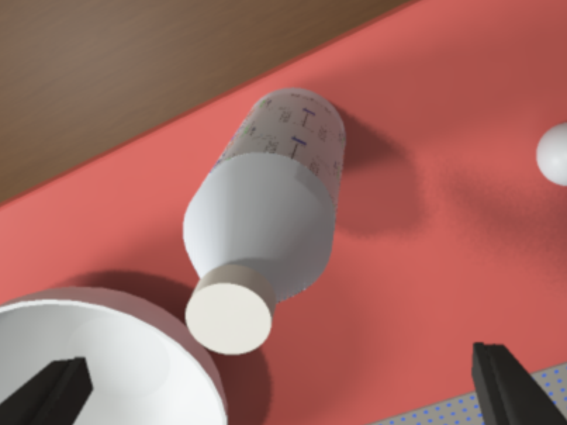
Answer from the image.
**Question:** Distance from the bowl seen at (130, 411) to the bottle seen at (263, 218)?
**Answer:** 33.0 cm.

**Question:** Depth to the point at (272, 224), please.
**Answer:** 25.0 cm.

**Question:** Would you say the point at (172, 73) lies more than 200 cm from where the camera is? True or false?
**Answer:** False.

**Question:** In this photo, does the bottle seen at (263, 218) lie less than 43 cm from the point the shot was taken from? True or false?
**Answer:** True.

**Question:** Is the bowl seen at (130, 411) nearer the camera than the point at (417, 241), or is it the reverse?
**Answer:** The point at (417, 241).

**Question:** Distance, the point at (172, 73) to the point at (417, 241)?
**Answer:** 92.4 cm.

